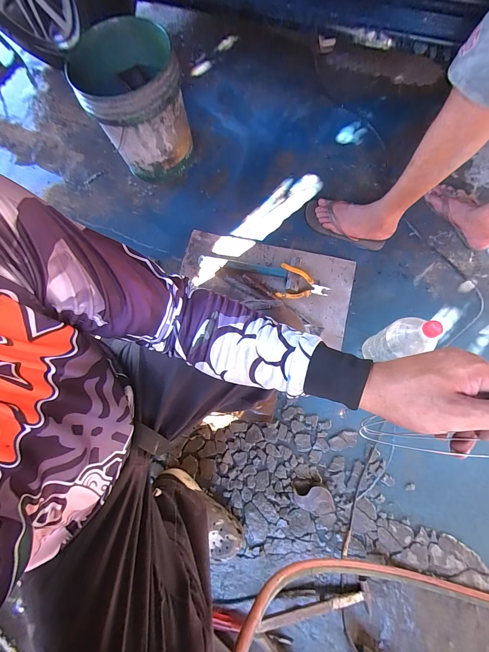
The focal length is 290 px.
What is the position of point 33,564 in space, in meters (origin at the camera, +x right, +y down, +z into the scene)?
(-0.273, 0.307, 0.365)

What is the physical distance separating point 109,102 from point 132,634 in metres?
1.044

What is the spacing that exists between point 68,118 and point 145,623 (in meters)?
1.534

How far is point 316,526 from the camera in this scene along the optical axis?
72.6 centimetres

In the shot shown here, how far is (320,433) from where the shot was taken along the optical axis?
0.780 metres

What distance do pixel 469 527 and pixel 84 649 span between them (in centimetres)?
83.2

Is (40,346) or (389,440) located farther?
(389,440)

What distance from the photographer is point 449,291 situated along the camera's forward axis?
88.1 centimetres

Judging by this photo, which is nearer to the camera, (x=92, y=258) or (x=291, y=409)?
(x=92, y=258)

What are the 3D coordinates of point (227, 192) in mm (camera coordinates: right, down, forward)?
(-61, -473, 1012)

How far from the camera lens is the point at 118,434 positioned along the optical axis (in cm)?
40.5

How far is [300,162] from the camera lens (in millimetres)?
1064

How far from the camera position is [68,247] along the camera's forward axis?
23.3cm

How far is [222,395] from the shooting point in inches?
16.64

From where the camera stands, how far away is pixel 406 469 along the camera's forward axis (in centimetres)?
74.6

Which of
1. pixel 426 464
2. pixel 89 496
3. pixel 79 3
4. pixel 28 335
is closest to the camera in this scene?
pixel 28 335

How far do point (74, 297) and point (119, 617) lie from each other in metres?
0.396

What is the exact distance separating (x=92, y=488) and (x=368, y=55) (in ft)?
5.351

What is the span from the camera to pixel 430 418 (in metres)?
0.237

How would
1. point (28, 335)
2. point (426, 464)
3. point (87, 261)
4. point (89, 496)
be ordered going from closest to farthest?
point (28, 335) < point (87, 261) < point (89, 496) < point (426, 464)

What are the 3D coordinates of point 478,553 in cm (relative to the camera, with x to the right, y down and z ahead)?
(55.3, 53.9, 69.5)

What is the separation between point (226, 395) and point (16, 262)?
29.9cm

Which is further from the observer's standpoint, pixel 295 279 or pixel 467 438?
pixel 295 279
